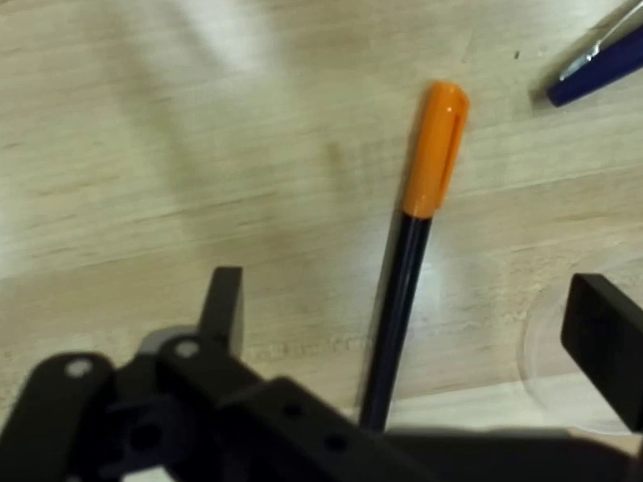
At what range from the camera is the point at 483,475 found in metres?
0.087

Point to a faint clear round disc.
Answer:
(531, 339)

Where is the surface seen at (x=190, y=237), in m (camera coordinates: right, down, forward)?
(-0.044, -0.001, 0.195)

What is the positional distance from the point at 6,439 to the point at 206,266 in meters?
0.116

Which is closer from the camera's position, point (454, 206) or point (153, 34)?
point (153, 34)

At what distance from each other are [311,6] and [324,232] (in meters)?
0.071

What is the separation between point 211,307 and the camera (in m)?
0.131

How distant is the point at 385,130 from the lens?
0.183 m

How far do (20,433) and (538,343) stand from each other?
0.182m

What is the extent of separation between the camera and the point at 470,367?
8.80 inches

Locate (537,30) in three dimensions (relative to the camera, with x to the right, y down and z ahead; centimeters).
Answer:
(6.3, -6.2, 17.3)

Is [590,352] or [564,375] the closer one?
[590,352]

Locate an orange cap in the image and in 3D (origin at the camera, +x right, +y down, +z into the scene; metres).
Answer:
[438,151], at (0.035, -0.027, 0.179)

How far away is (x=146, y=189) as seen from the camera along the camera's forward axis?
0.615 feet

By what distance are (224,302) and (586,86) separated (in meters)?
0.119

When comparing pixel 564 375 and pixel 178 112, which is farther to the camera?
pixel 564 375

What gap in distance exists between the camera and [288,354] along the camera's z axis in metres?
0.217

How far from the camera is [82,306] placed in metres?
0.205

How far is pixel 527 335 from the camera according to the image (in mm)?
219
